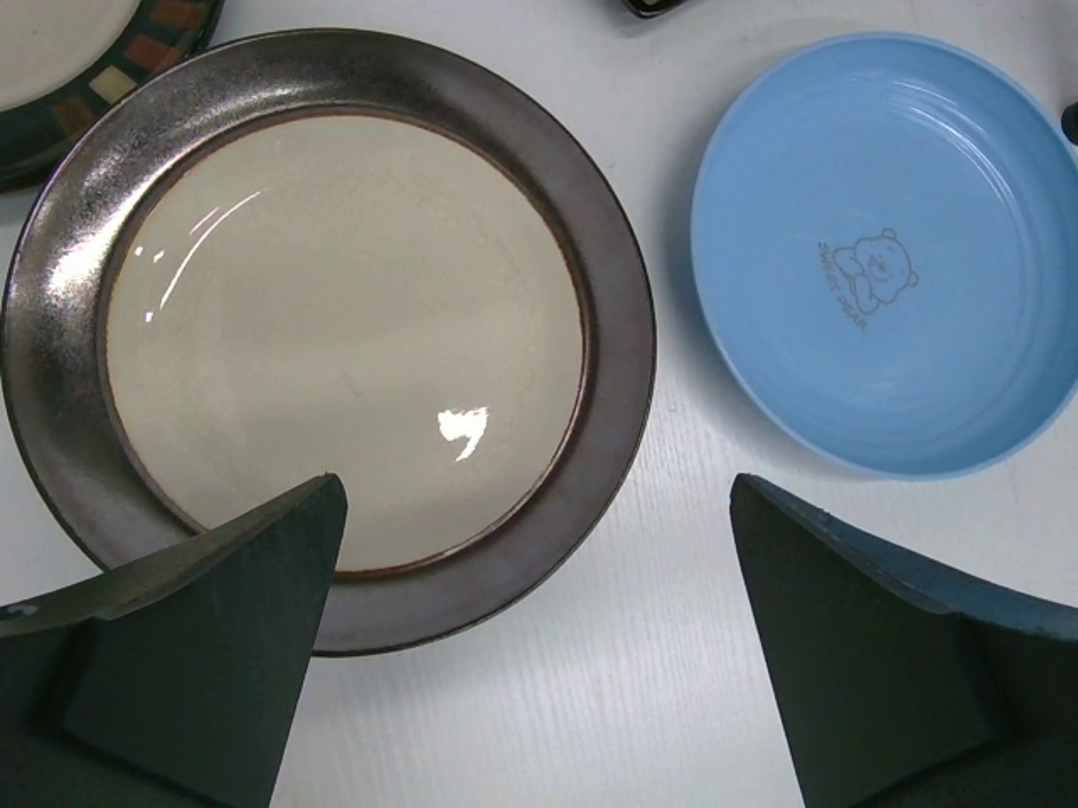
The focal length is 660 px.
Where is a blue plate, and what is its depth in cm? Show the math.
Position in the image: (885, 209)
Endpoints: (885, 34), (885, 473)
Apparent span = 473 − 34 = 439 px
Actual span ≈ 19.7 cm
Depth = focal length × actual span / apparent span = 660 × 19.7 / 439 = 29.6 cm
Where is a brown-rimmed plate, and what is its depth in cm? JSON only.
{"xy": [253, 91], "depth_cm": 23.7}
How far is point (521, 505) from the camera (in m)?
0.250
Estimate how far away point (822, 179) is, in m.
0.305
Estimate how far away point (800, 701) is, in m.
0.110
